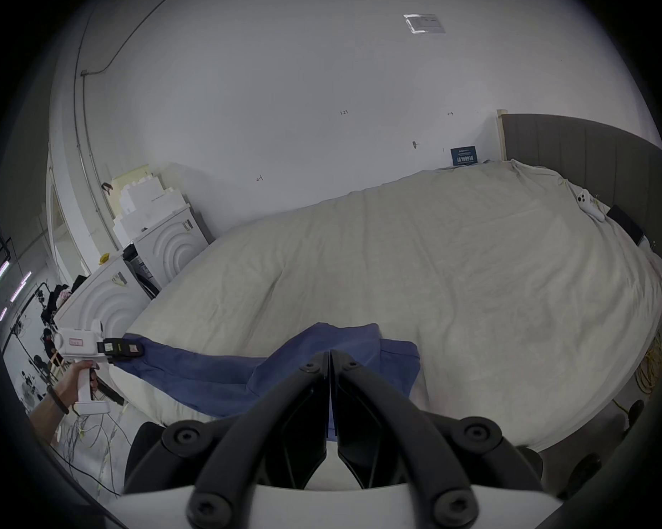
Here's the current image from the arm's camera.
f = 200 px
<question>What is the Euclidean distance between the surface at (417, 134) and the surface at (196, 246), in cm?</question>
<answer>about 163.5 cm</answer>
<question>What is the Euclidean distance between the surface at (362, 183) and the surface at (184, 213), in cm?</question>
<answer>about 126.4 cm</answer>
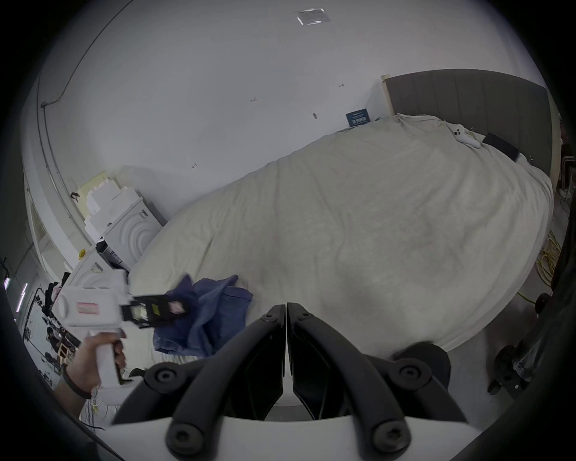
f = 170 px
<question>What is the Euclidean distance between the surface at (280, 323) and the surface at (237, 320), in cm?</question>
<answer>about 23.4 cm</answer>
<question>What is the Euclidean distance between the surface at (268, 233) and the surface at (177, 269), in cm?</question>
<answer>about 36.8 cm</answer>
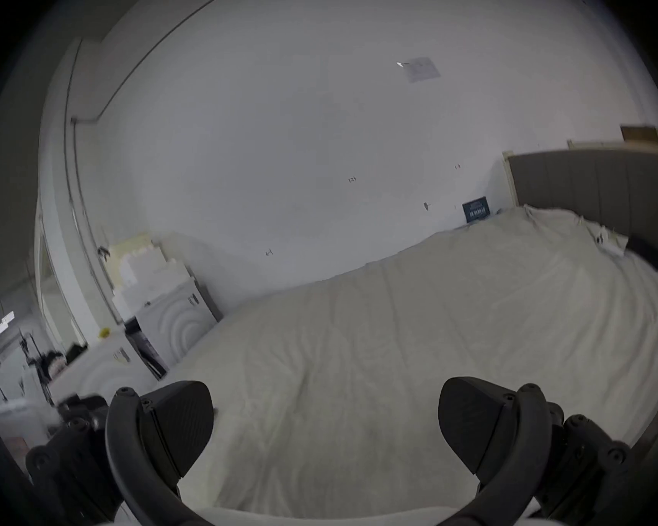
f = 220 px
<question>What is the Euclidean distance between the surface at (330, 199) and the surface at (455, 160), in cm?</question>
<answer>about 77.0 cm</answer>
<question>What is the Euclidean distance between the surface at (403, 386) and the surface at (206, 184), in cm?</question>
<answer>about 152.3 cm</answer>
